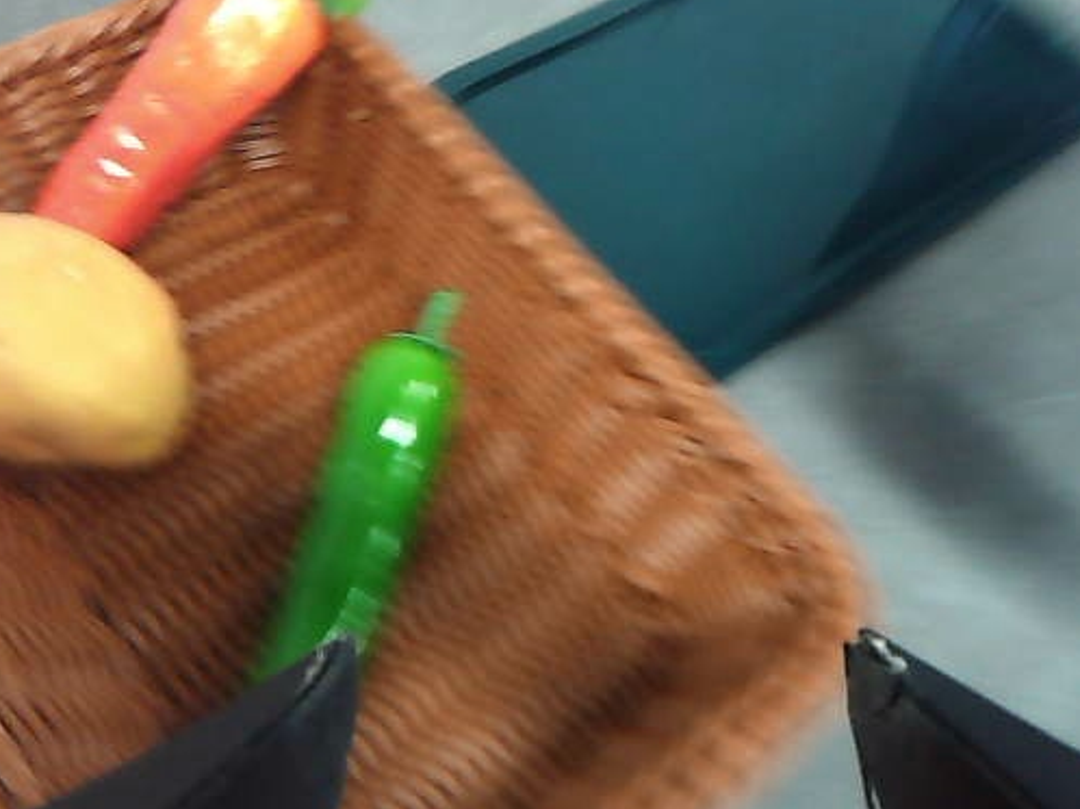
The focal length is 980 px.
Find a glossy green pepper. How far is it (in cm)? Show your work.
Position in the image: (363, 502)
Edge pixels: (318, 474), (424, 509)
Apparent size = √((424 − 318)² + (509 − 474)²) = 112 px
Real size ≈ 3.1 cm
Depth = focal length × real size / apparent size = 980 × 3.1 / 112 = 27.1 cm
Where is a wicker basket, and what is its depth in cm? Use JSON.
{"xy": [612, 486], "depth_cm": 29.6}
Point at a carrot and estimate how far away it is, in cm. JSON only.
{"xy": [181, 87], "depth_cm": 30.7}
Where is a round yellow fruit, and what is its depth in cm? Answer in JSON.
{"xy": [29, 356], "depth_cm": 26.0}
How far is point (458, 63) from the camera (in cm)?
39.7
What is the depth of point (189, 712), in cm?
27.6
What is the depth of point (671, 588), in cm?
29.2
